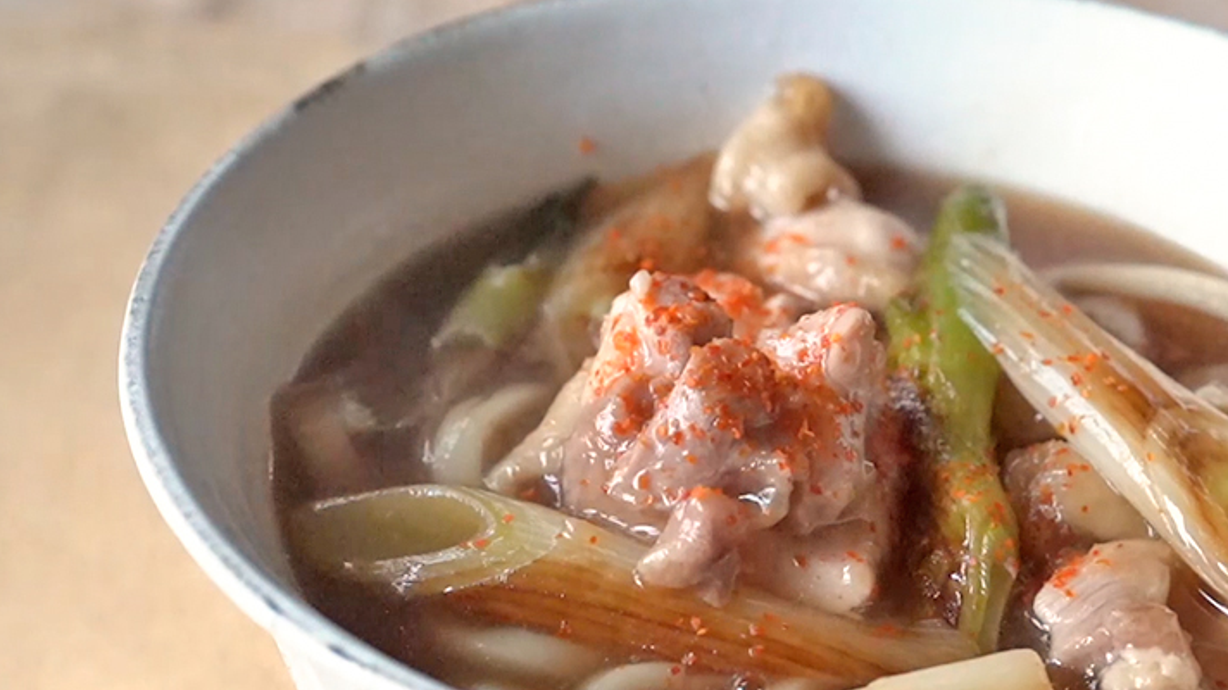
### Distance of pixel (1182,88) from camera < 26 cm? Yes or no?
no

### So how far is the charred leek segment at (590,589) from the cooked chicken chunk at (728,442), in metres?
about 0.025 m

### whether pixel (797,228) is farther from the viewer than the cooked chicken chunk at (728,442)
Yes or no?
yes

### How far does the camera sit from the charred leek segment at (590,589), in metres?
about 0.325 m

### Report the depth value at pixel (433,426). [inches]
about 14.0 in

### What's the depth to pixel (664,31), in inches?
about 15.5 in

